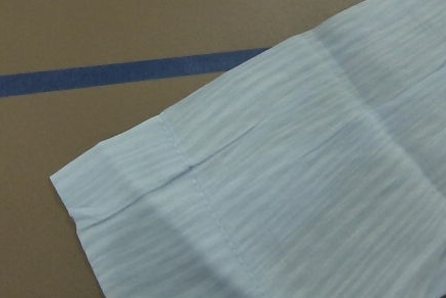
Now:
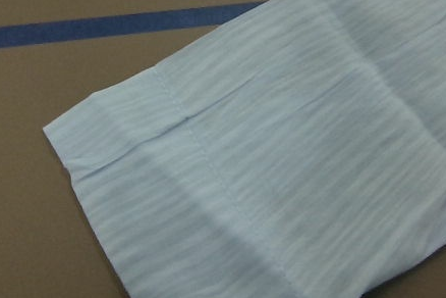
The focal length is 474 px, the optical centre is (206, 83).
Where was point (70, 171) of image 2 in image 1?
[76, 220]
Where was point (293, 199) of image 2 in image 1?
[295, 250]
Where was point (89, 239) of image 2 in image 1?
[93, 290]
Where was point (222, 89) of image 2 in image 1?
[225, 137]
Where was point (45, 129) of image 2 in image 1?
[52, 177]
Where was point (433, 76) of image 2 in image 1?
[432, 123]
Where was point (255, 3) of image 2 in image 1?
[258, 50]
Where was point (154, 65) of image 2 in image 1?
[159, 113]
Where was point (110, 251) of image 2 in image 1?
out of view
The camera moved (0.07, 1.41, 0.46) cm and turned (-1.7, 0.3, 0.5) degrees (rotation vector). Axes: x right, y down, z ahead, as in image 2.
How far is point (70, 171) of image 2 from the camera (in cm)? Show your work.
In image 1: (76, 220)
Lens distortion: small
With the camera's turn undone = (76, 220) rotated by (1.7, -0.3, -0.5) degrees = (76, 206)
Parallax in y = 206 - 171 = 35 px
Pixels from centre = 206 - 83 = 123 px
Depth = (focal length · move down - pixels from centre · move ahead) / parallax = (474 · 1.41 - 123 · 0.46) / 35 = (668.34 - 56.58) / 35 = 611.76 / 35 = 17.5 cm
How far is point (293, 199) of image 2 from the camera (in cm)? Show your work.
In image 1: (295, 250)
Lens distortion: small
With the camera's turn undone = (295, 250) rotated by (1.7, -0.3, -0.5) degrees = (293, 233)
Parallax in y = 233 - 199 = 34 px
Pixels from centre = 233 - 83 = 150 px
Depth = (focal length · move down - pixels from centre · move ahead) / parallax = (474 · 1.41 - 150 · 0.46) / 34 = (668.34 - 69) / 34 = 599.34 / 34 = 17.6 cm
